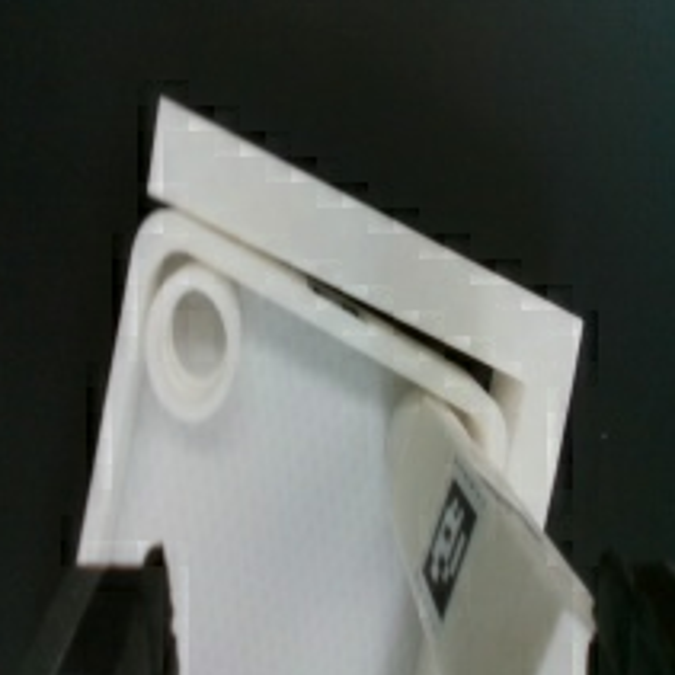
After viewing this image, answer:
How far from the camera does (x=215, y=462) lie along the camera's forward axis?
0.733 feet

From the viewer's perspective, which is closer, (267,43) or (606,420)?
(267,43)

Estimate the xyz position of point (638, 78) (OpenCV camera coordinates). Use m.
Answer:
(0.136, -0.066, 0.227)

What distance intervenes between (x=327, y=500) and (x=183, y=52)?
124mm

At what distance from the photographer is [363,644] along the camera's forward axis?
0.238 metres

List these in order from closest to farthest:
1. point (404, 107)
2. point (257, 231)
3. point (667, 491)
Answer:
point (257, 231) → point (404, 107) → point (667, 491)

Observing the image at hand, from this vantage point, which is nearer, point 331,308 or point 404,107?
point 331,308

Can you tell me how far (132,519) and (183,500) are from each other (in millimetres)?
22

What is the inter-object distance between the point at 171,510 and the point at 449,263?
0.133 m

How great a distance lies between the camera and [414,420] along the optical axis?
20.7cm

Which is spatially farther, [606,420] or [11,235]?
[606,420]

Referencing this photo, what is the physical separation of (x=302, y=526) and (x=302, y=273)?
6.9 cm

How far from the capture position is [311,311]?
197 millimetres

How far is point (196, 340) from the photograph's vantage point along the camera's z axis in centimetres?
21.5

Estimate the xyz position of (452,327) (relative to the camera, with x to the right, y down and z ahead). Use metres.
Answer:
(0.047, -0.002, 0.203)

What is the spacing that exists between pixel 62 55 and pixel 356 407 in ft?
0.477

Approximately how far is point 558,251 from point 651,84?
2.34 inches

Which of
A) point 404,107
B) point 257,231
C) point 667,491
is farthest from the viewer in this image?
point 667,491

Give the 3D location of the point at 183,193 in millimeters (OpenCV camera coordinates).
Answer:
(-57, -30, 190)

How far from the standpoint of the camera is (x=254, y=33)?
0.210 meters

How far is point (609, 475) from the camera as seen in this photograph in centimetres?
24.3

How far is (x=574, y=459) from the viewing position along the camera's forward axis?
0.241m

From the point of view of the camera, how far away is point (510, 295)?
0.670 feet
